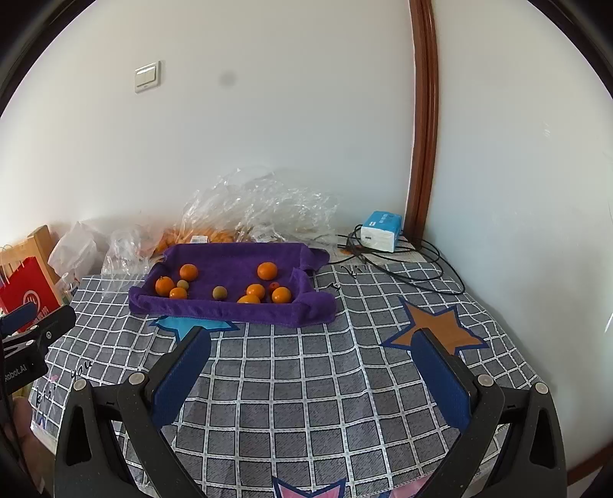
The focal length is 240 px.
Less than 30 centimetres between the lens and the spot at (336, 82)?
No.
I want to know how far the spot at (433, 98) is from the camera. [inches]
It's about 19.1 inches away.
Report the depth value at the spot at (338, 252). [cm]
Maybe 57.9 centimetres.
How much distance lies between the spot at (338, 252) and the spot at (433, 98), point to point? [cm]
Around 53.0 centimetres.
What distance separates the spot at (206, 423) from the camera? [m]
I'd say 0.223 metres.
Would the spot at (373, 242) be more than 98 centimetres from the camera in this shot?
No.
